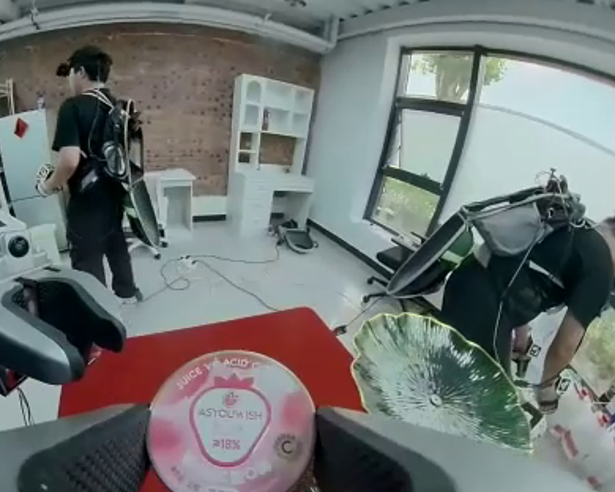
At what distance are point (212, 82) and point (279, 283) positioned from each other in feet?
8.60

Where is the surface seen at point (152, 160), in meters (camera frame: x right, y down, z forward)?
(-1.859, -1.178, 2.558)

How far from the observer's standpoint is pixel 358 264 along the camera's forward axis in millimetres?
3060

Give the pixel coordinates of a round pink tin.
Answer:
(231, 428)

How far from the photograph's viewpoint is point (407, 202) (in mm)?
3066

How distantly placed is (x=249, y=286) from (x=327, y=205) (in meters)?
1.99

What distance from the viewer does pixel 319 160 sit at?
3.65 m

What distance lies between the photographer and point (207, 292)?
6.020 feet

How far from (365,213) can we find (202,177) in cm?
228.3

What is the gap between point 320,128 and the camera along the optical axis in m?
3.54

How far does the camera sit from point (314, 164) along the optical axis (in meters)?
3.72

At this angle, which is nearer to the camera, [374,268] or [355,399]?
[355,399]

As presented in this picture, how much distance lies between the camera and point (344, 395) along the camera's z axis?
42.6 cm

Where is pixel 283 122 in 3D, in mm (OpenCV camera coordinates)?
(-260, -1691, 3190)

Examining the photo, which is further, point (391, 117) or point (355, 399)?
point (391, 117)

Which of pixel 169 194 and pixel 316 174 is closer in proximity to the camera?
pixel 169 194

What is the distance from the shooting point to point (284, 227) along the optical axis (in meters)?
3.20

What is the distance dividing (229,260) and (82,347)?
7.734 ft
